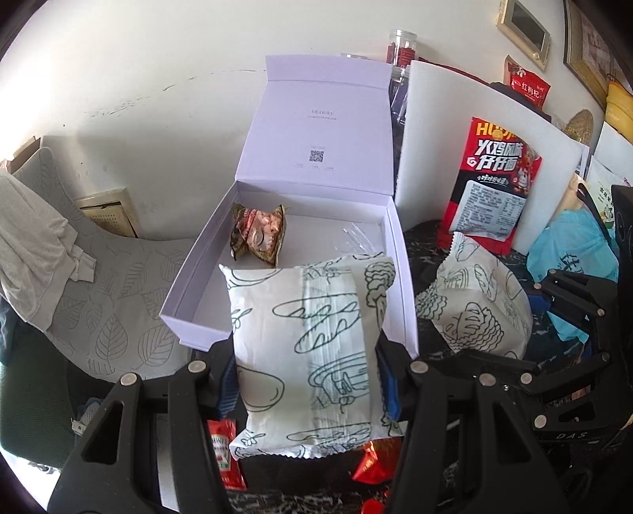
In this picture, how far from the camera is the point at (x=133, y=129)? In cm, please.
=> 46 centimeters
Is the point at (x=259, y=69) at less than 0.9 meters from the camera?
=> yes
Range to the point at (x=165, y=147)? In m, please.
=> 0.52 meters
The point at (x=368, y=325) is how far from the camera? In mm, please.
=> 85 millimeters
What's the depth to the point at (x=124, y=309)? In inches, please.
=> 20 inches
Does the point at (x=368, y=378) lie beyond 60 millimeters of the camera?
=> yes
